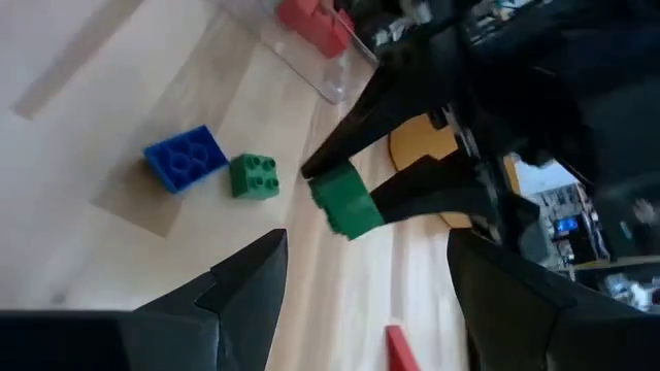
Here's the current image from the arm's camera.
For the blue block at <186, 158>, the width is 3.1 cm.
The green block at <254, 176> has a depth from the camera of 25.6 cm.
